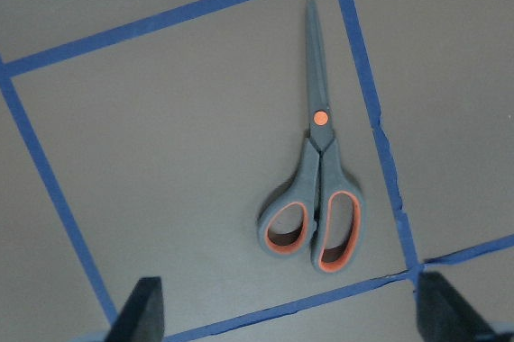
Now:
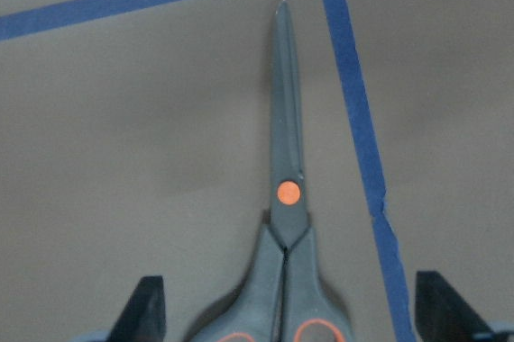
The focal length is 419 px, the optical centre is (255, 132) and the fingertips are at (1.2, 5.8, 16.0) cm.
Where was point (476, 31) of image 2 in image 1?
[436, 5]
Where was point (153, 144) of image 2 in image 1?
[231, 94]
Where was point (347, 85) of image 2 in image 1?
[354, 47]
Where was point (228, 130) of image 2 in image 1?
[279, 82]
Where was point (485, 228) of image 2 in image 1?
[444, 130]
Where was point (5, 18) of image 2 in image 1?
[135, 23]
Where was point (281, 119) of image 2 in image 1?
[314, 73]
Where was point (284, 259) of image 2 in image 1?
[320, 158]
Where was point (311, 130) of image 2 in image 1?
[332, 78]
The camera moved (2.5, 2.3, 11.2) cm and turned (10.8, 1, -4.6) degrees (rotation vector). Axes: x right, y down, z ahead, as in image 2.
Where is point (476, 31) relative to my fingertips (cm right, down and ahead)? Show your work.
Match in image 1: (436, 5)
Lens distortion: small
Without the rotation = (436, 5) rotated by (-10.8, -1, 4.6) degrees = (427, 102)
Shift in y = 102 − 31 = 71 px
Pixels from centre = 102 − 132 = -30 px
Depth = (focal length × move down − pixels from centre × move ahead) ÷ shift = (419 × 2.3 − (-30) × 11.2) ÷ 71 = (963.7 − (-336)) ÷ 71 = 1299.7 ÷ 71 = 18.3 cm
Right of the camera = (x − centre x) × depth ÷ focal length = (476 − 255) × 18.3 ÷ 419 = 9.7 cm
Down from the camera = (y − centre y) × depth ÷ focal length = (31 − 132) × 18.3 ÷ 419 = -4.4 cm
Offset = (right, down, depth) − fingertips = (9.7, -4.4, 18.3) − (1.2, 5.8, 16.0) = (8.5, -10.2, 2.3) cm
Between the fingers? no
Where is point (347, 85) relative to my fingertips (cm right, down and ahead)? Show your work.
Match in image 1: (354, 47)
Lens distortion: small
Without the rotation = (354, 47) rotated by (-10.8, -1, 4.6) degrees = (348, 135)
Shift in y = 135 − 85 = 50 px
Pixels from centre = 135 − 132 = 3 px
Depth = (focal length × move down − pixels from centre × move ahead) ÷ shift = (419 × 2.3 − 3 × 11.2) ÷ 50 = (963.7 − 33.6) ÷ 50 = 930.1 ÷ 50 = 18.6 cm
Right of the camera = (x − centre x) × depth ÷ focal length = (347 − 255) × 18.6 ÷ 419 = 4.1 cm
Down from the camera = (y − centre y) × depth ÷ focal length = (85 − 132) × 18.6 ÷ 419 = -2.1 cm
Offset = (right, down, depth) − fingertips = (4.1, -2.1, 18.6) − (1.2, 5.8, 16.0) = (2.9, -7.9, 2.6) cm
Between the fingers? no
